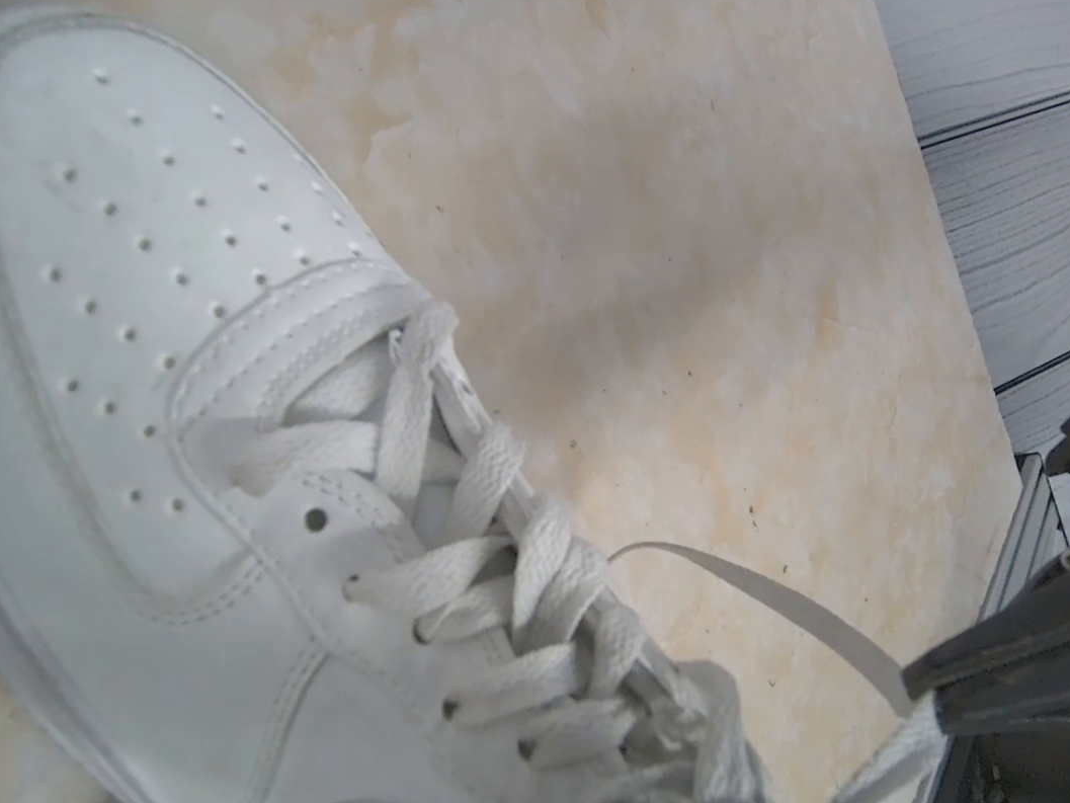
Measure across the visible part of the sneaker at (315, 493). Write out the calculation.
Actual size ≈ 9.7 cm
Opposite edges: (52, 733), (459, 363)
Apparent size = sqrt((459 - 52)^2 + (733 - 363)^2) = 550 px
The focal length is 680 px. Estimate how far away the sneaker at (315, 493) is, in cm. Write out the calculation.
Distance from the camera = focal length * actual size / apparent size = 680 * 9.7 / 550 = 12.0 cm
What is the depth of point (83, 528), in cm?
10.9
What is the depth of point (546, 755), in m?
0.108
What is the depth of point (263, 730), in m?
0.115
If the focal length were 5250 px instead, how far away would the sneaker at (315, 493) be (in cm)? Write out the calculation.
Distance from the camera = focal length * actual size / apparent size = 5250 * 9.7 / 550 = 92.6 cm
